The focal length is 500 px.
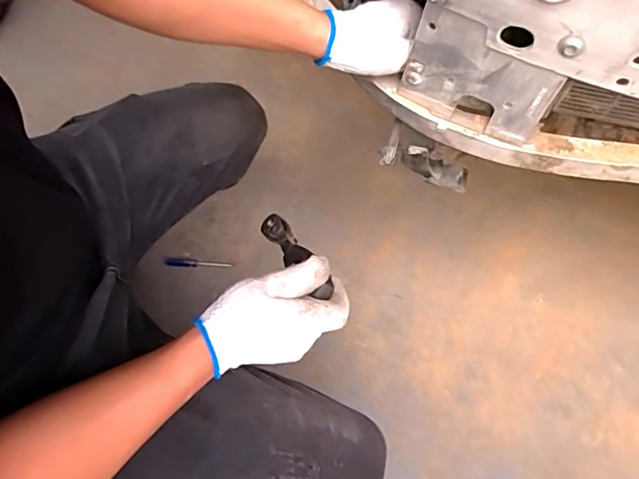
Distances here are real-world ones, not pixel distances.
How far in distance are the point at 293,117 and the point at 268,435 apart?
75.3 centimetres

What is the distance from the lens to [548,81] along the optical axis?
1.370 ft

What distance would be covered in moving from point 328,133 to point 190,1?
642mm

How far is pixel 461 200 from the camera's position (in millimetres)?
978

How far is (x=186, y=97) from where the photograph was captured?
655 mm

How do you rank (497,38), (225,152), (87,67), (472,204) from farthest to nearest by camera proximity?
(87,67) > (472,204) > (225,152) > (497,38)

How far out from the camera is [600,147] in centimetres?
47.9

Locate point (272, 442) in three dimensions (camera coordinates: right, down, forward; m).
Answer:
(-0.042, 0.180, 0.441)

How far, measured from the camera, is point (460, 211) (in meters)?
0.97

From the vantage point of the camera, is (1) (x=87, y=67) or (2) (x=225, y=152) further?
(1) (x=87, y=67)

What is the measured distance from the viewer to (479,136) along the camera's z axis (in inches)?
19.06

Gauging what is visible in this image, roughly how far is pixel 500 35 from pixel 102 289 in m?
0.41

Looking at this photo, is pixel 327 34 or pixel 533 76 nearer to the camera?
pixel 533 76

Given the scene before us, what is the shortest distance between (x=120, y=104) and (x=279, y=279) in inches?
13.55

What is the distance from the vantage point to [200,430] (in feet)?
1.39

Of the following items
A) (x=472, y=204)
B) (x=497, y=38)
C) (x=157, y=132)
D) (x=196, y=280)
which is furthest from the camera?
(x=472, y=204)

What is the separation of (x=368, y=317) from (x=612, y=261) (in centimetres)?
47.2

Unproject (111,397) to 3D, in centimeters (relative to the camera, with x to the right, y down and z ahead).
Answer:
(-16.0, 12.1, 37.7)

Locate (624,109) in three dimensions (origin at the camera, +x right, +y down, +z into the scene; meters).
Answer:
(0.332, -0.142, 0.567)

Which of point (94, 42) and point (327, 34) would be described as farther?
point (94, 42)

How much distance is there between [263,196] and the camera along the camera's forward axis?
94.2 cm

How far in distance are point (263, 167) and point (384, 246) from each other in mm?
280

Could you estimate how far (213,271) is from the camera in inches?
33.39
